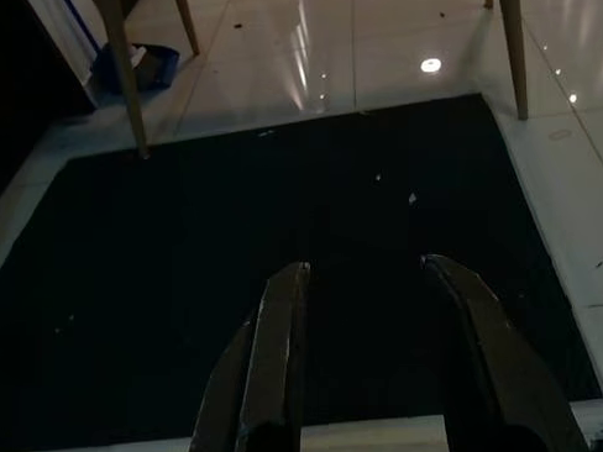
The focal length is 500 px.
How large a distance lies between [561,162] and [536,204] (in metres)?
0.15

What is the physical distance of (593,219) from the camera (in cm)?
97.3

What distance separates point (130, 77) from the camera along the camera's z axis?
4.355 ft

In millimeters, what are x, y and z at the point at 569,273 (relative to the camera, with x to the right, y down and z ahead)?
(496, 89, 911)

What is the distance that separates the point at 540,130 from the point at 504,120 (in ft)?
0.30

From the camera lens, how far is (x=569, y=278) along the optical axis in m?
0.90

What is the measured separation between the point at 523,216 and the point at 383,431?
51.8 cm

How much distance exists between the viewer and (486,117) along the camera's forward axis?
4.108 feet

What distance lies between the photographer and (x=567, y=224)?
0.98 m

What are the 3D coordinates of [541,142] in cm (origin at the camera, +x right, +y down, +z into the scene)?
(56.7, -19.6, 114.9)

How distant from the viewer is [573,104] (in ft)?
3.98

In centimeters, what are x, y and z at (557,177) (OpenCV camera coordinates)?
(56.0, -10.6, 106.5)

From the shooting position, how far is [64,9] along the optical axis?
1631 mm

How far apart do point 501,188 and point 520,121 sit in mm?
248

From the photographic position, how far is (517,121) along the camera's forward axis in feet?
4.00

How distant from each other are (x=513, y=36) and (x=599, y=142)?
1.028 feet

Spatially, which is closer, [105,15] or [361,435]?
[361,435]

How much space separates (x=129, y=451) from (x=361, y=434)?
41.1cm

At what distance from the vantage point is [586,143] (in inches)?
43.78
